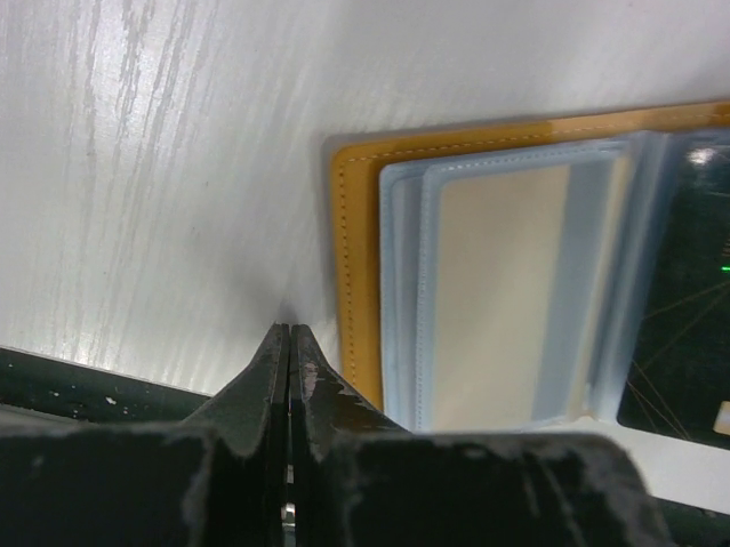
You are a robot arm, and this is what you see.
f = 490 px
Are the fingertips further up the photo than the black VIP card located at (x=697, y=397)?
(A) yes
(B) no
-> A
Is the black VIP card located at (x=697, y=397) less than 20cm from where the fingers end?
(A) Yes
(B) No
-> A
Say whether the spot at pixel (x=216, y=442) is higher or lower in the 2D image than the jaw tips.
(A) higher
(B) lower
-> B
